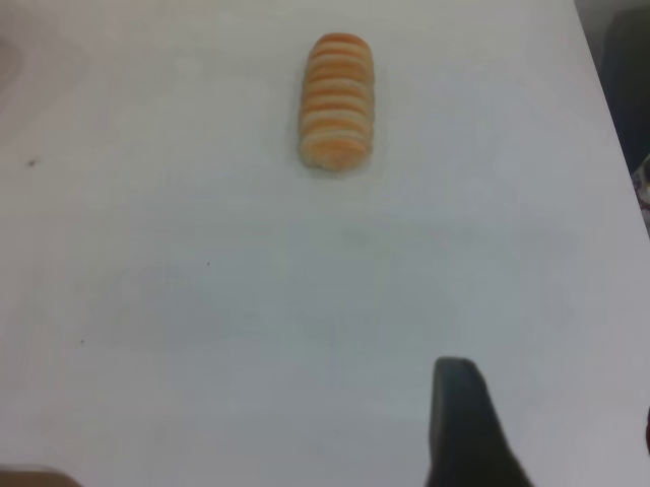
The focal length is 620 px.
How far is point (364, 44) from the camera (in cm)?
56.6
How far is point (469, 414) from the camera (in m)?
0.10
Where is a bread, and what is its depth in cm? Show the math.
Position in the image: (337, 107)
Endpoints: (301, 99), (373, 104)
Span in the image = sqrt((373 - 301)**2 + (104 - 99)**2) = 72 px
True span ~ 6.2 cm
Depth = focal length * true span / span in the image = 620 * 6.2 / 72 = 53.4 cm
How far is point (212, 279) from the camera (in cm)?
46.5
